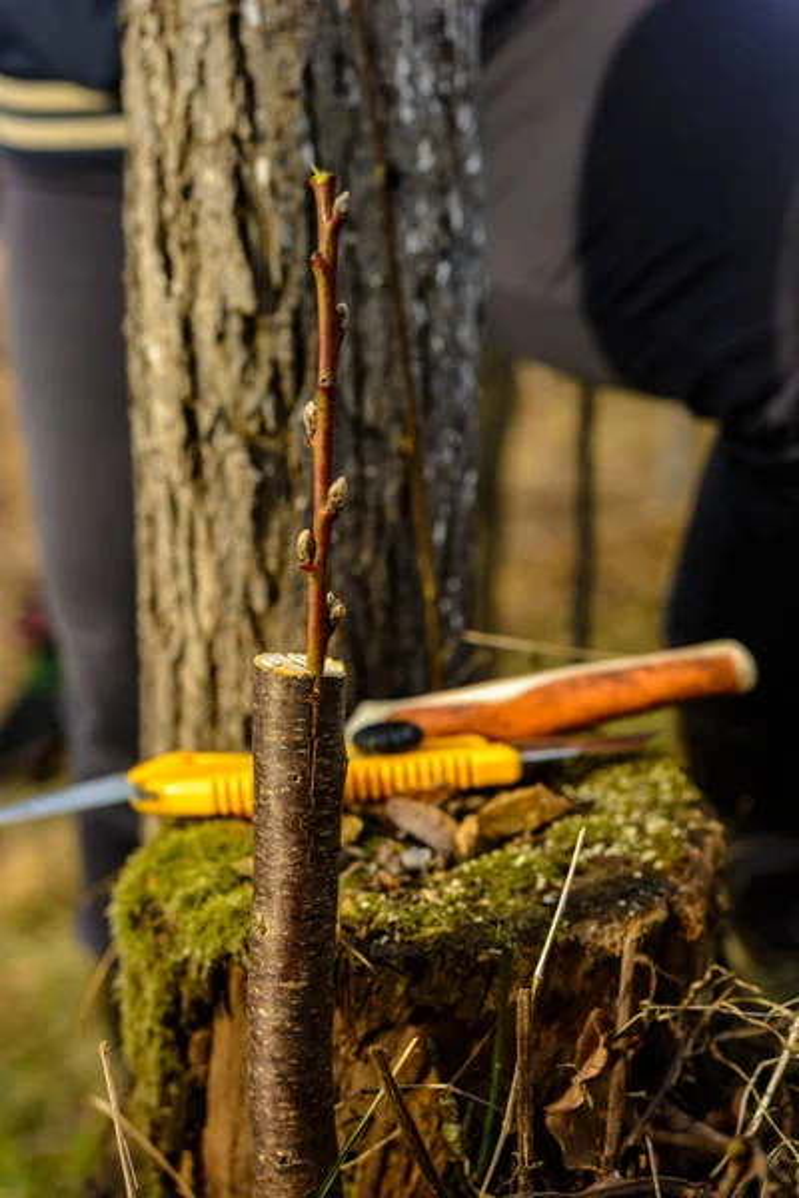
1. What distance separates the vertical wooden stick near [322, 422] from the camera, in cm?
Roughly 42.9 cm.
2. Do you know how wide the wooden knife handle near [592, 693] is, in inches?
Roughly 0.8 in.
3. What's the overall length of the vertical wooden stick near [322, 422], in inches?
Roughly 4.7 in.
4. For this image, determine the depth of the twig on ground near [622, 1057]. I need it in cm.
Roughly 52.1 cm.
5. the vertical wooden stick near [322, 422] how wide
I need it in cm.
Roughly 0.7 cm.
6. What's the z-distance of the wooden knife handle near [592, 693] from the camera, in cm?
Roughly 63.2 cm.
